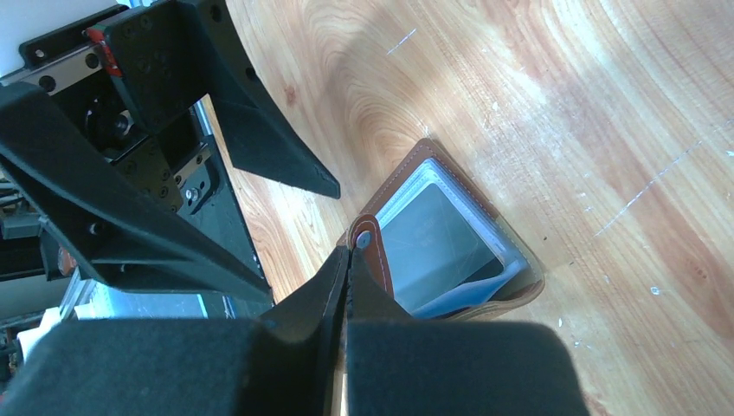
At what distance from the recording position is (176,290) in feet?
0.578

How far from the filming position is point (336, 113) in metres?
0.255

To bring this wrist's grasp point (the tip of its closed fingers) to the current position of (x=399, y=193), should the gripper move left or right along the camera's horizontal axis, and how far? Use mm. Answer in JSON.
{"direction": "right", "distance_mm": 26}

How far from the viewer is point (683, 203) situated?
140mm

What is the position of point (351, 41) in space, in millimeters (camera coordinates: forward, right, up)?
(241, -8, 107)

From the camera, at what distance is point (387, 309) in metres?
0.085

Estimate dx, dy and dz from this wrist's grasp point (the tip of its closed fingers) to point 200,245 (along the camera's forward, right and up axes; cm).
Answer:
(0.6, -6.2, 0.3)

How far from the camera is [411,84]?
0.704 ft

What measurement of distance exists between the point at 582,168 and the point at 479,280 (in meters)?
0.068

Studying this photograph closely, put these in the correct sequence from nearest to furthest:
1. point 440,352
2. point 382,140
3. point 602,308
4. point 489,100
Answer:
point 440,352 → point 602,308 → point 489,100 → point 382,140

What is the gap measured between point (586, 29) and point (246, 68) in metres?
0.161

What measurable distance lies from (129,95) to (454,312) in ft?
0.590

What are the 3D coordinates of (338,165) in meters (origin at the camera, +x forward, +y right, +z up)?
(0.259, -0.018, 0.028)

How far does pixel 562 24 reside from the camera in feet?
0.530

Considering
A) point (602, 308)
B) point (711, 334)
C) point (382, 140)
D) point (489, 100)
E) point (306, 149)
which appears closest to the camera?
point (711, 334)

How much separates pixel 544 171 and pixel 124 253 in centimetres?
19.2

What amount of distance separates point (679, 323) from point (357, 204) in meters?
0.171

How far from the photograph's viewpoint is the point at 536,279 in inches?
6.95

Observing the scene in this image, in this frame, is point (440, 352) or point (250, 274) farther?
point (250, 274)

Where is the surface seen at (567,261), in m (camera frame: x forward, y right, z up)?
(0.168, 0.092, -0.025)

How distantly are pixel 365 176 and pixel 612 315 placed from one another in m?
0.150

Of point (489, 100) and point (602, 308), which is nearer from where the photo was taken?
point (602, 308)

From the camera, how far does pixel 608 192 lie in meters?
0.155

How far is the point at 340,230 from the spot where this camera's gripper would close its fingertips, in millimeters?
113

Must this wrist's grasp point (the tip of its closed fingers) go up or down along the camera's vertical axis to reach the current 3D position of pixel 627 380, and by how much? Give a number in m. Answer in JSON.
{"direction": "down", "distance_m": 0.054}

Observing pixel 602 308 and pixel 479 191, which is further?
pixel 479 191

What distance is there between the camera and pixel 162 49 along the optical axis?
0.567ft
